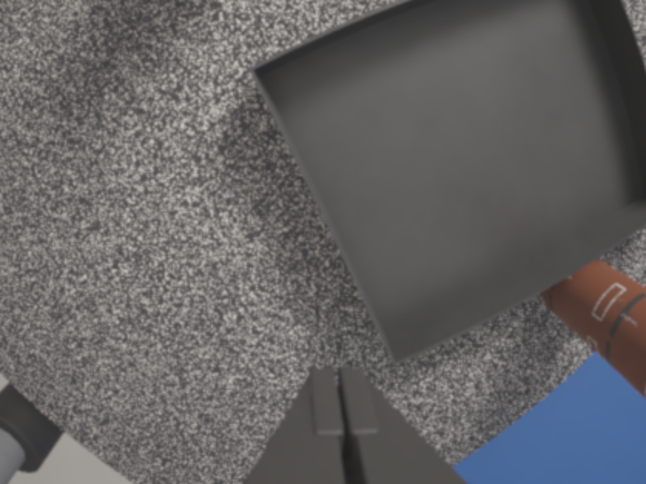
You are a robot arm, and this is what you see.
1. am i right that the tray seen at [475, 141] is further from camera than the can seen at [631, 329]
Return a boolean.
True
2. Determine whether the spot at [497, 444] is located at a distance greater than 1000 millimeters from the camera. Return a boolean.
False
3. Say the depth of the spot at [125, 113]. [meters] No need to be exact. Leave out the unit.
0.23
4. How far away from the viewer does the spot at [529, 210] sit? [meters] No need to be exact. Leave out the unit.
0.26
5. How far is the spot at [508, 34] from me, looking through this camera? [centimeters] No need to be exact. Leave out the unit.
22
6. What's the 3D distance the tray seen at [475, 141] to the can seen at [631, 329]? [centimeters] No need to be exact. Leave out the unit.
15
